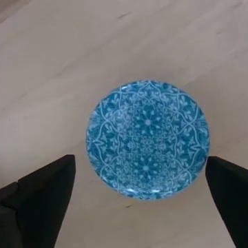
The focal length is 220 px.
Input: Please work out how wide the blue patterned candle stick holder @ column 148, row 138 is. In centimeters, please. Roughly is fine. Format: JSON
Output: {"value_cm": 6}
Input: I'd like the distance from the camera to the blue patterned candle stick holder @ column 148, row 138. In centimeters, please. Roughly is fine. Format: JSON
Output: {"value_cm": 11}
